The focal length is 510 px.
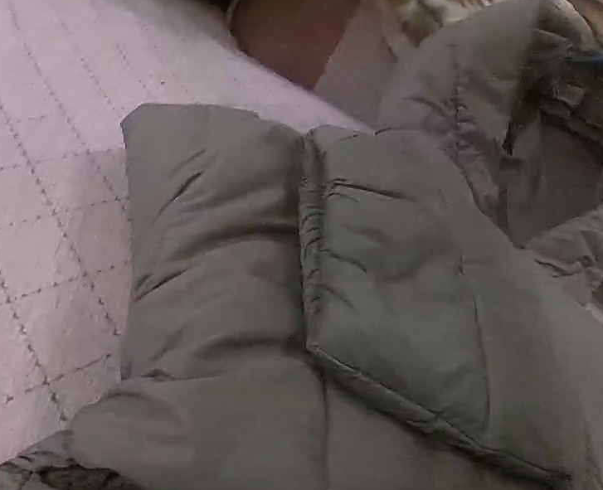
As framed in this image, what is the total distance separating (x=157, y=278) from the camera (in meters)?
0.150

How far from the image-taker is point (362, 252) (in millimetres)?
171

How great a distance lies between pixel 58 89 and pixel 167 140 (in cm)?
11.8

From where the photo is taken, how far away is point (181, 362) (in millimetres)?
127

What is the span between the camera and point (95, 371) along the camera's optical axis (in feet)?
0.542

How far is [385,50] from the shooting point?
1.606ft

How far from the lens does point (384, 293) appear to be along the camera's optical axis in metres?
0.164

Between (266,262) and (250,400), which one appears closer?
(250,400)

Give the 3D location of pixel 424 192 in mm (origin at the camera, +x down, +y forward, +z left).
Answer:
(-24, 215, -52)

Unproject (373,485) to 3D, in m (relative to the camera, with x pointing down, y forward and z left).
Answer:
(0.066, 0.132, -0.023)

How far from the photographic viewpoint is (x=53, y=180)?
21.8cm

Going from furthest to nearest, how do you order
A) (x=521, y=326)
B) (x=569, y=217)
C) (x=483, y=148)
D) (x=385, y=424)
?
(x=569, y=217) → (x=483, y=148) → (x=521, y=326) → (x=385, y=424)

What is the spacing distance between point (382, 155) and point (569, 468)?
0.150 metres

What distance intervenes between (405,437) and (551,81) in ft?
1.299

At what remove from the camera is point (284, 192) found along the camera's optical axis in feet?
0.617

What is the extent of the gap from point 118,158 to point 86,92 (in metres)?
0.066

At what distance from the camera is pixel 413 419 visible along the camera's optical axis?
0.500 feet

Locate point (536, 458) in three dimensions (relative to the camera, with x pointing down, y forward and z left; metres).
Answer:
(0.071, 0.164, -0.091)

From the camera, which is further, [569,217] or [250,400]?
[569,217]

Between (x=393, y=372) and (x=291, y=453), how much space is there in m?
0.042

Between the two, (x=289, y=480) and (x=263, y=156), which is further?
(x=263, y=156)

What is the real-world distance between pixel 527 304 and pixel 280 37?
377mm

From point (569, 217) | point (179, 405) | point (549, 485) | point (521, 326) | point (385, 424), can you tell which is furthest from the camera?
point (569, 217)
